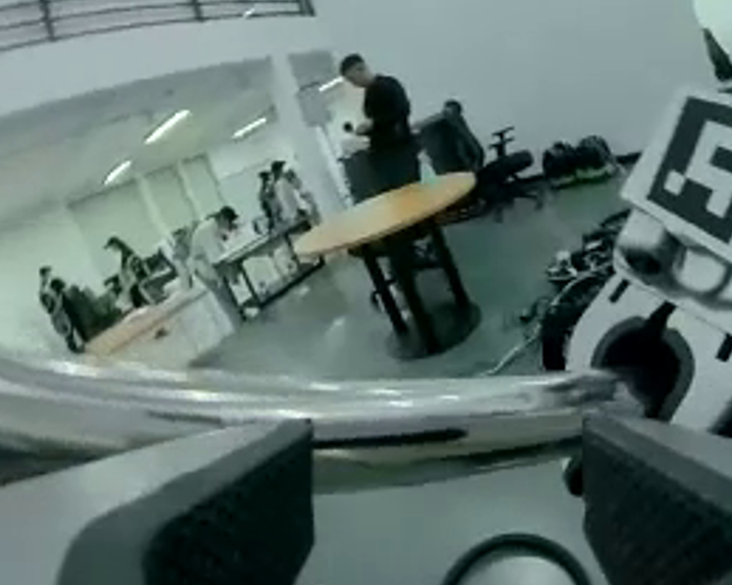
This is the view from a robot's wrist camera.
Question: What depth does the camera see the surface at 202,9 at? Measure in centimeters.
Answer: I'd estimate 382.6 centimeters.

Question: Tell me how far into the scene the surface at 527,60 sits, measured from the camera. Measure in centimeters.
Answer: The depth is 349.6 centimeters.

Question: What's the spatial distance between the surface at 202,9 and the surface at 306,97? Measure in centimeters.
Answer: It comes to 150.4 centimeters.

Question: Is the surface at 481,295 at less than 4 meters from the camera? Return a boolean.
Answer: True

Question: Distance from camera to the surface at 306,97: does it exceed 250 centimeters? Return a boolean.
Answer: True

